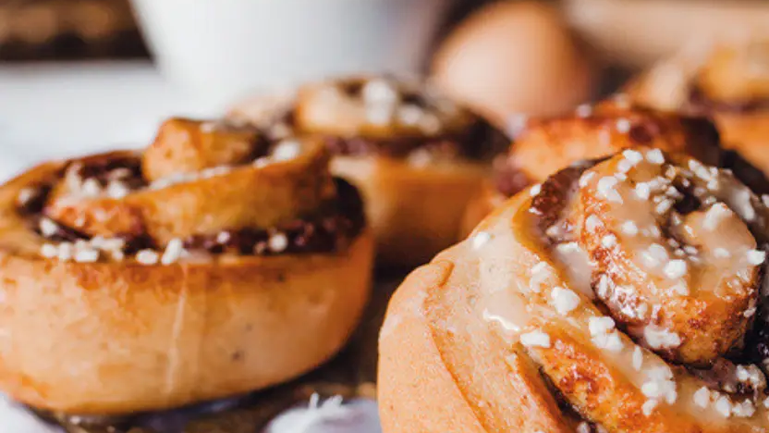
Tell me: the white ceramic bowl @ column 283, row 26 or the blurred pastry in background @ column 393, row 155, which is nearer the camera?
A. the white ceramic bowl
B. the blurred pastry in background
B
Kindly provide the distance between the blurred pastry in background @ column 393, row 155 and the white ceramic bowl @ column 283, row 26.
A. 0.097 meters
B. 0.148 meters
B
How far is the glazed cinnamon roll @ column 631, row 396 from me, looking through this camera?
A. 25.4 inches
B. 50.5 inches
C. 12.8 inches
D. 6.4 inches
C
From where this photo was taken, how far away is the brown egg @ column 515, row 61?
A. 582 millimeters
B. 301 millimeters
A
